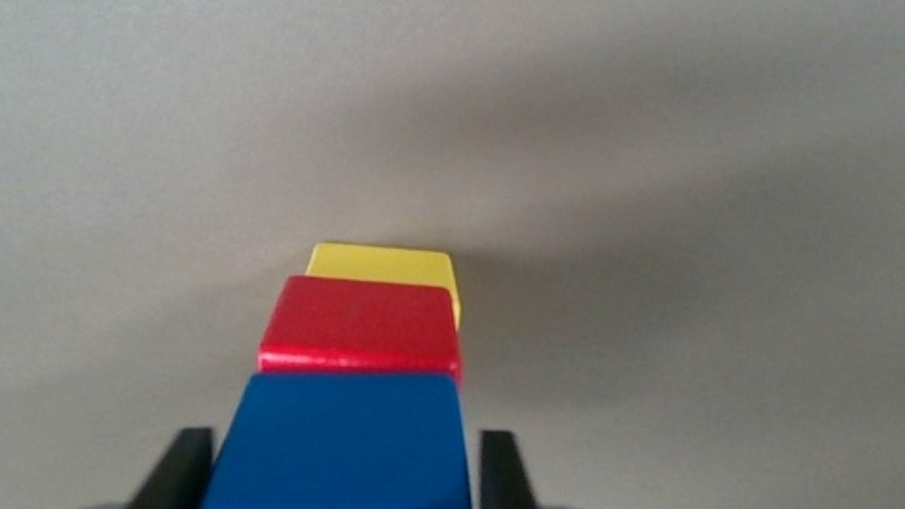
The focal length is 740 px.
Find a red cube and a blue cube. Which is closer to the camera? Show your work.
Red cube: at (361, 331), depth ≈ 18.0 cm
Blue cube: at (342, 506), depth ≈ 12.6 cm
Compare the depths: 12.6 < 18.0
Closer to the camera: blue cube
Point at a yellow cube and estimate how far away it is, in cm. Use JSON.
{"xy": [382, 263], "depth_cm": 24.1}
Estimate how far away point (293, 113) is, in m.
0.26
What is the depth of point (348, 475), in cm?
13.3
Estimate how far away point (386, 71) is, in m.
0.25
